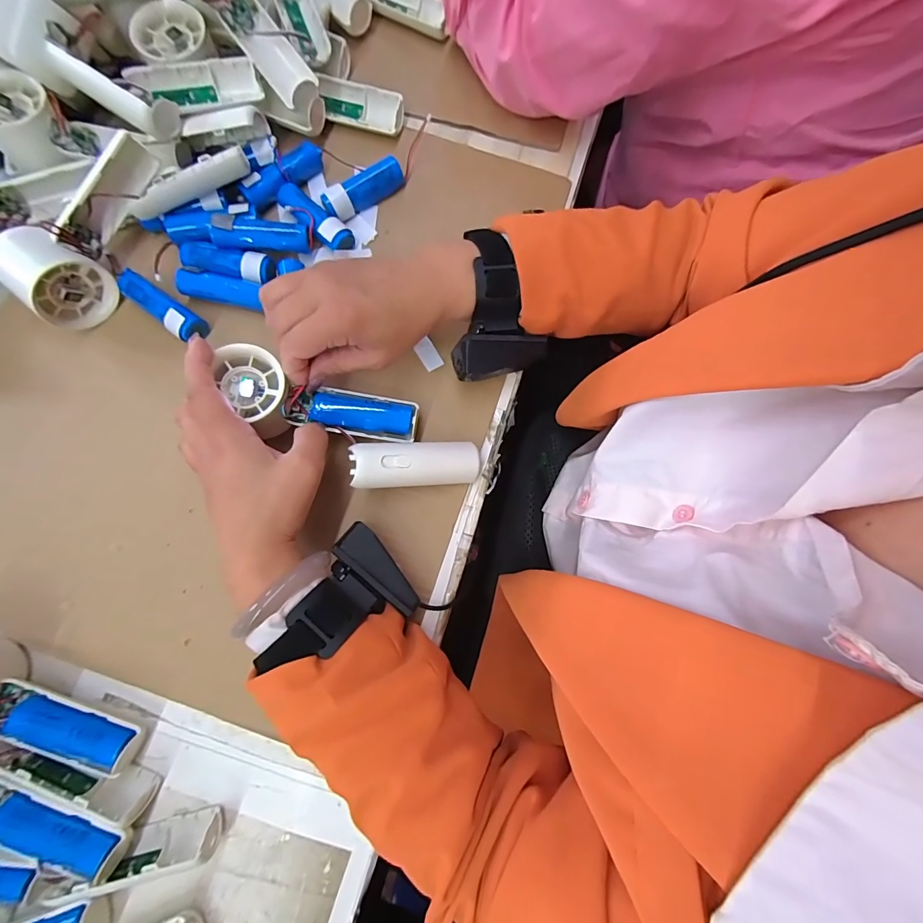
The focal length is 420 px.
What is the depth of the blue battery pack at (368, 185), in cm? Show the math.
Edge pixels: (325, 210), (402, 169)
True span ≈ 7.5 cm
Apparent span = √((402 − 325)² + (210 − 169)²) = 87 px
Distance = focal length × true span / apparent span = 420 × 7.5 / 87 = 36.2 cm
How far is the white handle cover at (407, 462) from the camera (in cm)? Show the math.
Edge pixels: (351, 465), (481, 464)
True span ≈ 9.6 cm
Apparent span = √((481 − 351)² + (465 − 464)²) = 130 px
Distance = focal length × true span / apparent span = 420 × 9.6 / 130 = 31.0 cm
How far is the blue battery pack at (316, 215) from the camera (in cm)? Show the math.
Edge pixels: (280, 187), (351, 249)
True span ≈ 8.0 cm
Apparent span = √((351 − 280)² + (249 − 187)²) = 94 px
Distance = focal length × true span / apparent span = 420 × 8.0 / 94 = 35.7 cm
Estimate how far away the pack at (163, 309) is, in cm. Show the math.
Edge pixels: (117, 275), (204, 338)
True span ≈ 8.7 cm
Apparent span = √((204 − 117)² + (338 − 275)²) = 107 px
Distance = focal length × true span / apparent span = 420 × 8.7 / 107 = 34.1 cm
